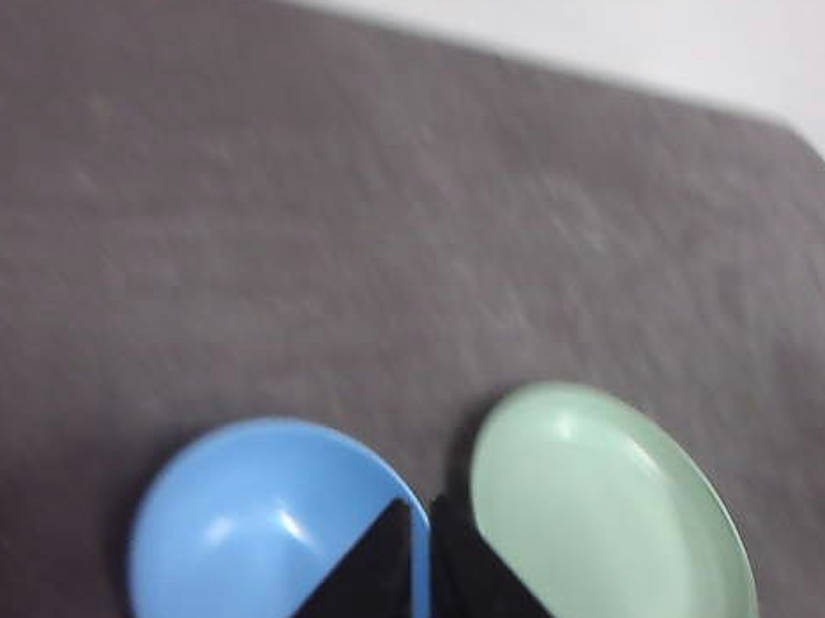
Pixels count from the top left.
Input: fingertips to the bowl at pixel [594, 505], forward component along the approach axis only?
Output: 12.9 in
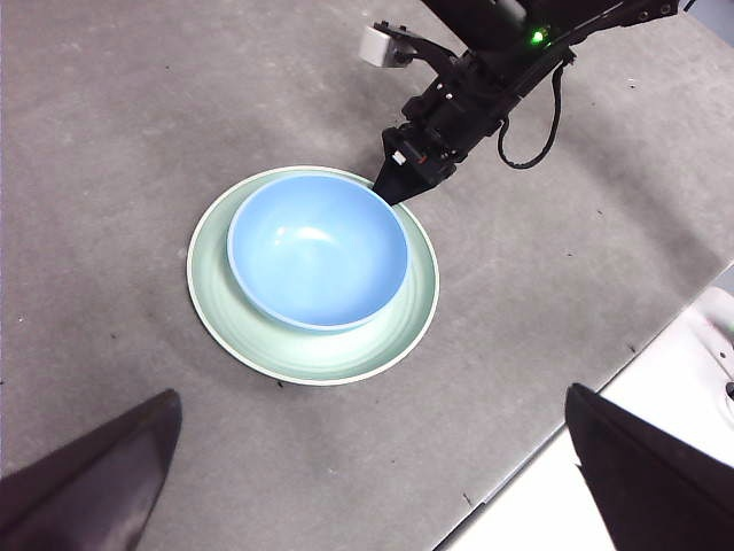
Input: fingertips to the bowl at pixel [317, 246], forward component along the approach axis only?
Output: 12.7 in
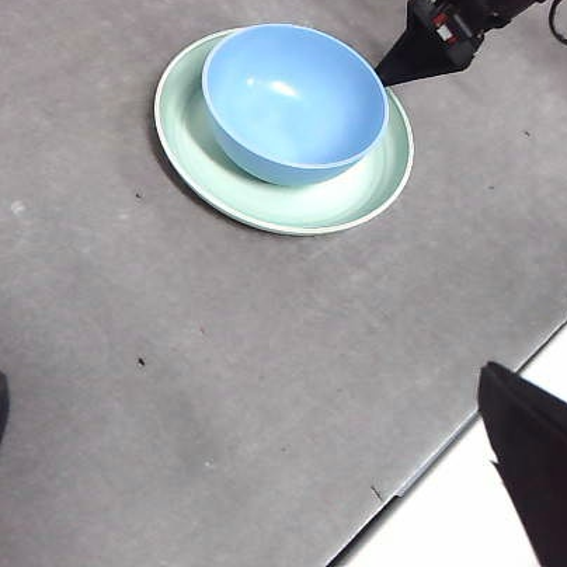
Input: fingertips to the plate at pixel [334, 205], forward component along the approach axis only?
Output: 13.6 in
